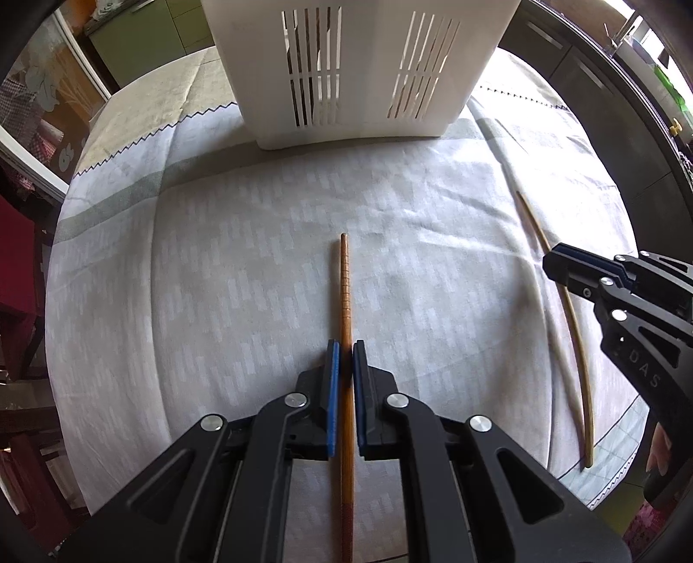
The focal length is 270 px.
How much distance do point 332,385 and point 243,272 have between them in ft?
0.26

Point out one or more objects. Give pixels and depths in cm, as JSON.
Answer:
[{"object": "reddish-brown ridged wooden chopstick", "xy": [344, 285], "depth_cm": 13.3}, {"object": "tablecloth", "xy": [195, 269], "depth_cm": 13.5}, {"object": "white slotted plastic utensil holder", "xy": [359, 69], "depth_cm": 9.8}]

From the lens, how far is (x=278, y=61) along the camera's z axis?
8.6 cm

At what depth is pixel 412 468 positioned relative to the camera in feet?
0.17

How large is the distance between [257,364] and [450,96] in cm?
18.4

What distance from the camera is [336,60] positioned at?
0.09 metres

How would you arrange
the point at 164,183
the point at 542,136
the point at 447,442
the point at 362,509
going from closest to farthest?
the point at 447,442 < the point at 362,509 < the point at 164,183 < the point at 542,136

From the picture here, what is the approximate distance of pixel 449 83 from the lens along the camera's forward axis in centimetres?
10.8

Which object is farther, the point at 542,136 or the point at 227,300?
the point at 542,136

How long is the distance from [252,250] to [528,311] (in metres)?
0.17

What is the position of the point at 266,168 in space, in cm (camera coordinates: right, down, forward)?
(-4.8, -7.1, 15.0)

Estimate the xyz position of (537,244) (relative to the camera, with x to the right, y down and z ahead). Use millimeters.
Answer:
(132, -27, 146)

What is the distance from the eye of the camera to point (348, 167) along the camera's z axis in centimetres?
15.1

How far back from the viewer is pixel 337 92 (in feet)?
0.37

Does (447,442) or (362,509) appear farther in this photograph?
(362,509)

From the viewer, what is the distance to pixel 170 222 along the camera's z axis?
0.460 ft

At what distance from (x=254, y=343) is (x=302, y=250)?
5.4 cm

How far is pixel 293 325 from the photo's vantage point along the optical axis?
0.13 meters
